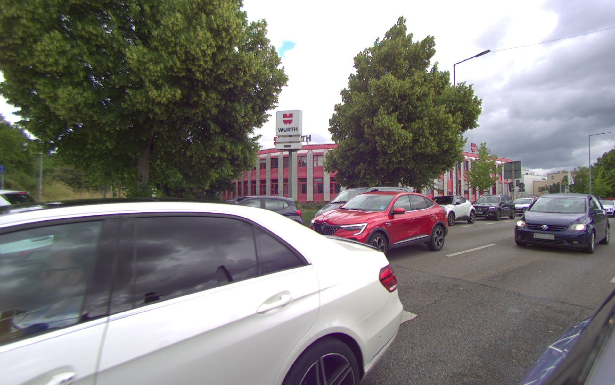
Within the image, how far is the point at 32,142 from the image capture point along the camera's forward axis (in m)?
10.6

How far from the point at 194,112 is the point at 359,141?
465 inches

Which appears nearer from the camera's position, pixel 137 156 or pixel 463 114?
pixel 137 156

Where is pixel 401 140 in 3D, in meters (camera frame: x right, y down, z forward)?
(4.83, -2.27, 15.61)

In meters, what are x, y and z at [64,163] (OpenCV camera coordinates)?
(-8.52, -0.87, 11.36)

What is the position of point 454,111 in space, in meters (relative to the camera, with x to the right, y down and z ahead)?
(9.38, -4.60, 19.71)

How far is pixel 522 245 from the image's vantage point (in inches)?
362

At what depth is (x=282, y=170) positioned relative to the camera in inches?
1656

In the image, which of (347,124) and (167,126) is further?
(347,124)

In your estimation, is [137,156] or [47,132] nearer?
[47,132]

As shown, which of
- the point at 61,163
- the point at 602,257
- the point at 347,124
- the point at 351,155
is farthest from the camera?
the point at 347,124

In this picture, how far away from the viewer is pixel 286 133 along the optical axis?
88.9ft

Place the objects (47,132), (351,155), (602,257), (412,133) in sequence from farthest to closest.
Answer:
(351,155) > (412,133) > (47,132) > (602,257)

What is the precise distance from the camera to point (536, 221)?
883 centimetres

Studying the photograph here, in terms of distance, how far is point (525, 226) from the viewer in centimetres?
901

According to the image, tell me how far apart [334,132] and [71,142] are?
52.7 ft

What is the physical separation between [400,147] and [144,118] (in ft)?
40.8

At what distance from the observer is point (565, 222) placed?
8.38m

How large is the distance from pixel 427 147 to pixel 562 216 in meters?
8.72

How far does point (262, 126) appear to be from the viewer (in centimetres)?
1287

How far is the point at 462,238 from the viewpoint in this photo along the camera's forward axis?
34.6 feet

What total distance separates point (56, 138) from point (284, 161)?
105ft

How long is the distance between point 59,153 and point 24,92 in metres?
2.44
